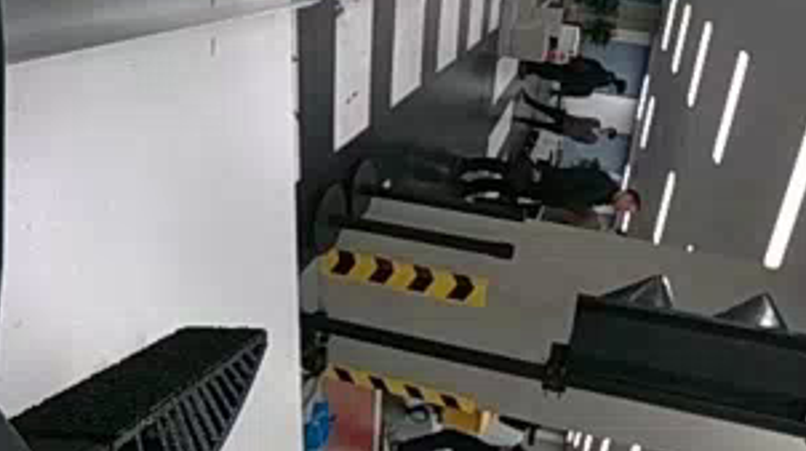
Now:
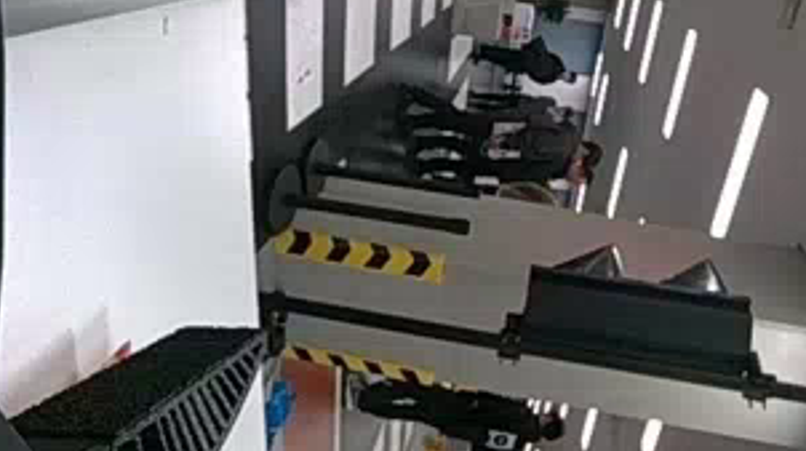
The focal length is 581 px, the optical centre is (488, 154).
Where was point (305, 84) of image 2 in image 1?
[352, 105]
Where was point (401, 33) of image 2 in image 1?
[448, 54]
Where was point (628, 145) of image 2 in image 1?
[676, 168]
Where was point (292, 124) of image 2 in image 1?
[338, 144]
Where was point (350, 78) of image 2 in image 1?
[397, 99]
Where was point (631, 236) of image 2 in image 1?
[680, 265]
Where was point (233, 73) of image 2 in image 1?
[279, 94]
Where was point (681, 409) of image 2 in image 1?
out of view
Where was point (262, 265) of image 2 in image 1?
[306, 285]
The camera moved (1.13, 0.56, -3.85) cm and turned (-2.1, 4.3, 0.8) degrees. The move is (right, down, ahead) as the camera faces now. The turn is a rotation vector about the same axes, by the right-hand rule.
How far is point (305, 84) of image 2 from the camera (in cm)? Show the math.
Same point in image 1: (352, 105)
Lens distortion: small
Without the rotation = (352, 105) rotated by (2.1, -4.3, -0.8) degrees = (304, 84)
Parallax in x = 304 - 305 = -1 px, too small to triangulate
Depth by eye ≈ 276.5 cm
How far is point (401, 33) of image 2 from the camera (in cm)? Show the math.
Same point in image 1: (448, 54)
Lens distortion: small
Without the rotation = (448, 54) rotated by (2.1, -4.3, -0.8) degrees = (402, 32)
Parallax in x = 402 - 401 = 1 px, too small to triangulate
Depth by eye ≈ 444.2 cm
